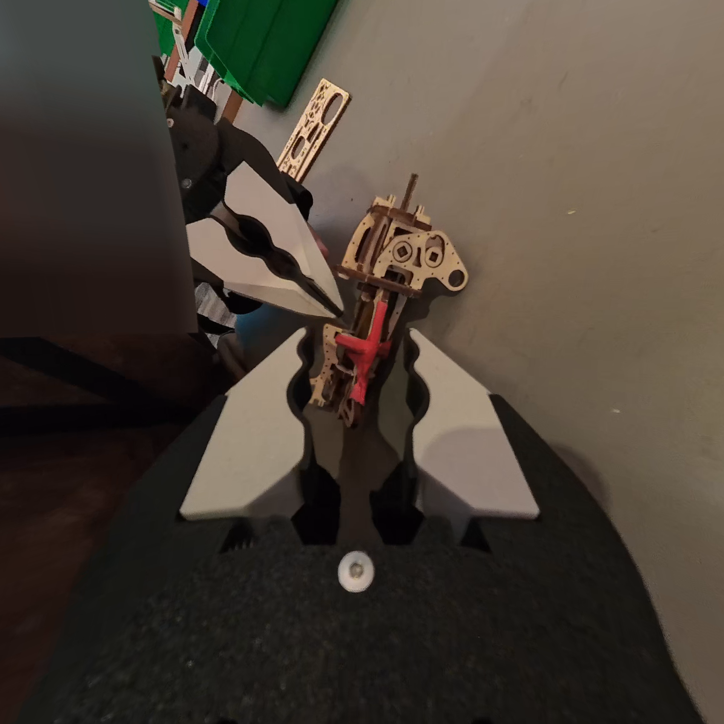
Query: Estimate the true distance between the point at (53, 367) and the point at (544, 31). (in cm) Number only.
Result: 31.7
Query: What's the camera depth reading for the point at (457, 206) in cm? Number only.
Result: 16.5
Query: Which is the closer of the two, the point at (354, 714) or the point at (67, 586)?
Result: point at (354, 714)
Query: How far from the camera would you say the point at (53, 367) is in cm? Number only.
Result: 17.5
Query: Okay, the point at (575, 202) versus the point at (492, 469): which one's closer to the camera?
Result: point at (492, 469)
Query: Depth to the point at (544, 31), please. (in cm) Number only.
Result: 15.1
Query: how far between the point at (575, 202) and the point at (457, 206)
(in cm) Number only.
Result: 5.8
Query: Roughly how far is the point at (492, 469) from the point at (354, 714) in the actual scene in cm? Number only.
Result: 4.9
